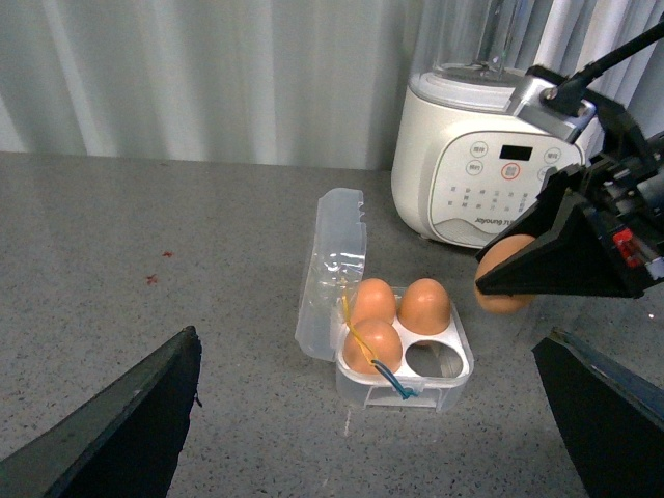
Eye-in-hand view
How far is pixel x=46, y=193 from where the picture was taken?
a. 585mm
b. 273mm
a
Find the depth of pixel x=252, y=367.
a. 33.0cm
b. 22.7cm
a
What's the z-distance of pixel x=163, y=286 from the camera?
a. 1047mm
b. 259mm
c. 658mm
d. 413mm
d
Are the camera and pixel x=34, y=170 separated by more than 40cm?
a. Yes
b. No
a
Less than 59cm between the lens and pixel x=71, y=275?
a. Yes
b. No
a
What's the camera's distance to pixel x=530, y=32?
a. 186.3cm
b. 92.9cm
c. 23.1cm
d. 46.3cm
d
